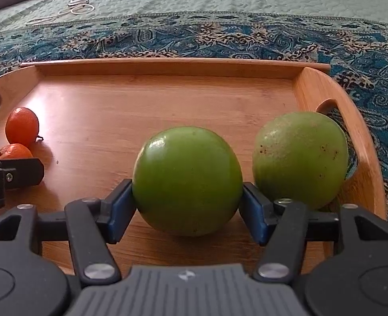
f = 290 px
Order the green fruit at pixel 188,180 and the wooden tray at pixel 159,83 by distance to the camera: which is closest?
The green fruit.
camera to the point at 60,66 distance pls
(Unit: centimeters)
32.7 cm.
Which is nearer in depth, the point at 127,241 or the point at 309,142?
The point at 309,142.
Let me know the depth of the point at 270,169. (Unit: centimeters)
15.1 cm.
